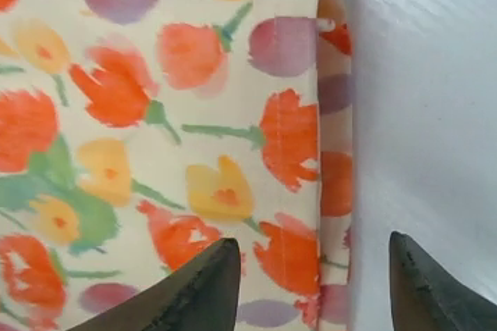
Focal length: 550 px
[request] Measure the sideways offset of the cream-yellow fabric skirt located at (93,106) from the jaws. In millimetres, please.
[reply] That's 85mm to the left.
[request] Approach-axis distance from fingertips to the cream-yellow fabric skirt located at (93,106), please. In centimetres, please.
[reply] Still 7.4cm.
